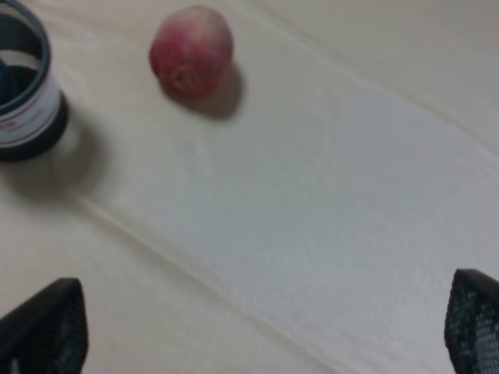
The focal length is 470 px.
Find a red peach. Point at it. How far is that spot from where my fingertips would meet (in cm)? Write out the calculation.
Where the fingertips would meet: at (265, 310), depth ≈ 12.0 cm
Red peach: at (192, 44), depth ≈ 36.5 cm
Forward = object depth − fingertip depth = 36.5 − 12.0 = 24.5 cm
Right of the fingertips ≈ -4.7 cm
Down from the fingertips ≈ -14.3 cm
Distance = √(forward² + right² + down²) = √(24.5² + (-4.7)² + (-14.3)²) = 28.8 cm
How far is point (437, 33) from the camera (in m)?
0.499
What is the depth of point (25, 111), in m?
0.307
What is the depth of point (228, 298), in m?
0.379
